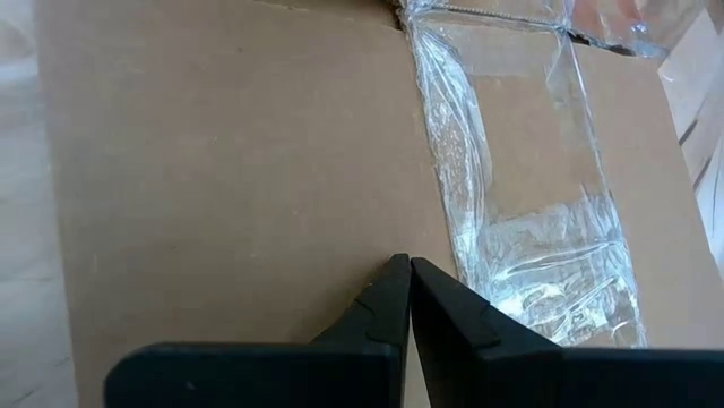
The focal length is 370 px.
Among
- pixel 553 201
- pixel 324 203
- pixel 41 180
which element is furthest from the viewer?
pixel 553 201

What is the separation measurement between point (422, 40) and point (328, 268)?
0.084 metres

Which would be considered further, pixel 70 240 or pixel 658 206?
pixel 658 206

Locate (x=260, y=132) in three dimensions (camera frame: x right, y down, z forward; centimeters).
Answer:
(-2.7, -2.0, 9.5)

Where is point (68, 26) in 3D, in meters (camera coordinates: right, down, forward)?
(-0.065, -0.040, 0.080)

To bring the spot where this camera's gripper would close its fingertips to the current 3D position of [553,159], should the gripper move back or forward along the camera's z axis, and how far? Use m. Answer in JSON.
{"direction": "forward", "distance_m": 0.036}

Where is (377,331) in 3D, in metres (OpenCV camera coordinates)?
(0.002, 0.021, 0.061)

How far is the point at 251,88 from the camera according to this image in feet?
0.314

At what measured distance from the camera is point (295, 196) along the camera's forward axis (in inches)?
3.80

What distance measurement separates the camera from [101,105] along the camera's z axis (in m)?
0.080

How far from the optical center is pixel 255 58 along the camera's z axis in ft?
0.320

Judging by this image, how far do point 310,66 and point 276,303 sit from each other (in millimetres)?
66

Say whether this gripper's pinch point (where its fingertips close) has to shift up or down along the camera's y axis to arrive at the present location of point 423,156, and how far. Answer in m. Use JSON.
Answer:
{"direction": "up", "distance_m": 0.035}

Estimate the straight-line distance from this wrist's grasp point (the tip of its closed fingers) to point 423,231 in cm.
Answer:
1.5

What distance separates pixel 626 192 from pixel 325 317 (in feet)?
0.485

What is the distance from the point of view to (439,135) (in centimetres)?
12.1

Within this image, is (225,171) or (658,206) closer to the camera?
(225,171)

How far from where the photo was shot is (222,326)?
8.5 centimetres

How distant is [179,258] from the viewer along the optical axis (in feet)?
0.269

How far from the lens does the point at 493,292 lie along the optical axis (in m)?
0.121

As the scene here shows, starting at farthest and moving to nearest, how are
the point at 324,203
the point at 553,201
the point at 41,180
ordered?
the point at 553,201 → the point at 324,203 → the point at 41,180

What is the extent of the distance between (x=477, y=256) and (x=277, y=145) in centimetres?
7.2

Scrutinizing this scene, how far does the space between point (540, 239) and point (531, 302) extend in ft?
0.075

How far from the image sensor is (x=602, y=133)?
164mm

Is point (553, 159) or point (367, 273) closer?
point (367, 273)

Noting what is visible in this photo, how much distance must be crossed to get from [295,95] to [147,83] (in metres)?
0.036

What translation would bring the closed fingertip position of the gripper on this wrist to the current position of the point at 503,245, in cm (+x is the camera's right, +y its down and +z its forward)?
(3.8, -0.6, 1.6)
